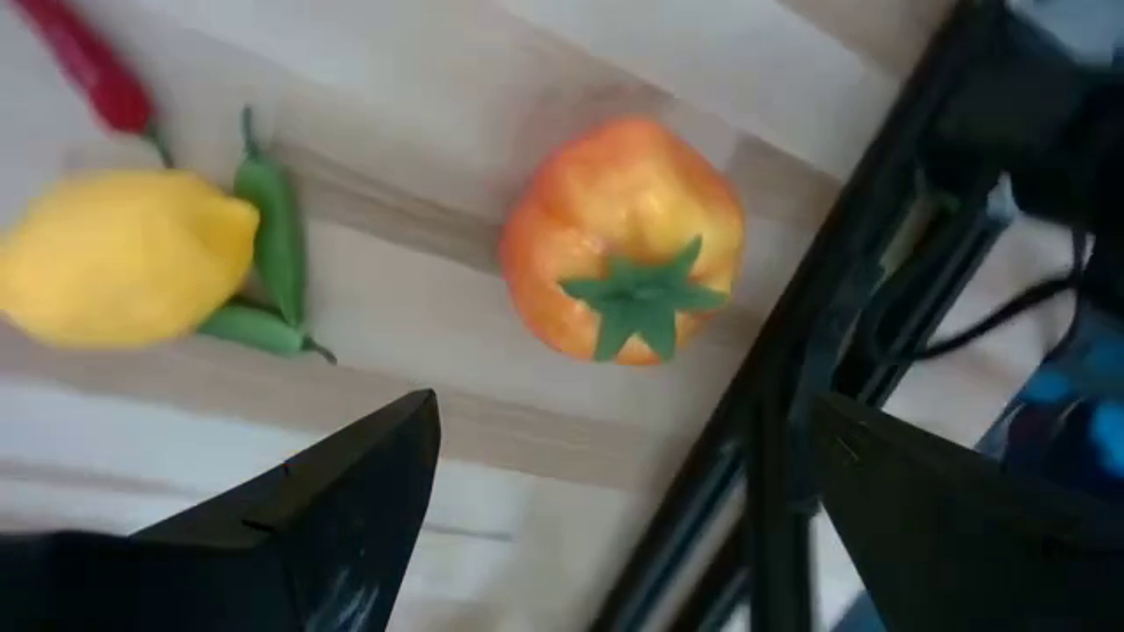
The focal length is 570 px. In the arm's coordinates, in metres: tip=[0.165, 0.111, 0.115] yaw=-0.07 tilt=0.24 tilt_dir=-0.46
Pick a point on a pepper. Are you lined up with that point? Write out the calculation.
Pepper: at (619, 237)
Spot straight below the gripper: (552, 281)
Gap right in the picture: about 0.019 m
Gap up in the picture: about 0.012 m
Picture right, in the arm's axes = (cos(yaw), sin(yaw)) = (cos(-0.07), sin(-0.07)) = (0.998, -0.070)
Picture up, in the arm's axes = (-sin(yaw), cos(yaw)) = (0.070, 0.998)
Move = gap right * picture right + gap up * picture up = 0.019 * (0.998, -0.070) + 0.012 * (0.070, 0.998) = (0.020, 0.011) m
New position = tip + move = (0.165, 0.111) + (0.020, 0.011) = (0.185, 0.122) m
Distance to move = sqrt(0.020^2 + 0.011^2) = 0.023 m
Lined up (within 0.02 m)? 0.023 >= 0.02, so no
